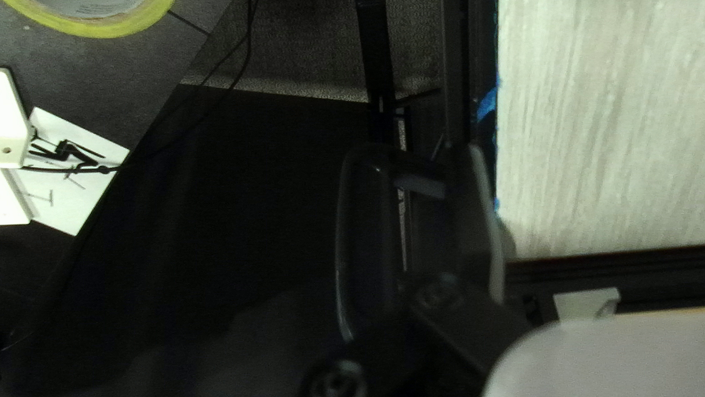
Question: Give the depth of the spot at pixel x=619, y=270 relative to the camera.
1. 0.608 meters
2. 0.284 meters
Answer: 2. 0.284 meters

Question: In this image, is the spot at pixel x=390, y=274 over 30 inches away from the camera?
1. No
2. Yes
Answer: 1. No

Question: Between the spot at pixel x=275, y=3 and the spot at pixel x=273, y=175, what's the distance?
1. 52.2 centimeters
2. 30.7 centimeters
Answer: 2. 30.7 centimeters

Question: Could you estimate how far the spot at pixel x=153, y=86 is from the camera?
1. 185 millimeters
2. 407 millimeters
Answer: 2. 407 millimeters

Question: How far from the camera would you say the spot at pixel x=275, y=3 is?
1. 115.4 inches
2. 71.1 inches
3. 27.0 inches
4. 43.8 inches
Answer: 4. 43.8 inches

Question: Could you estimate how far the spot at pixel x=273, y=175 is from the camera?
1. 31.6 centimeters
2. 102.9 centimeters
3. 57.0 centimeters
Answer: 2. 102.9 centimeters

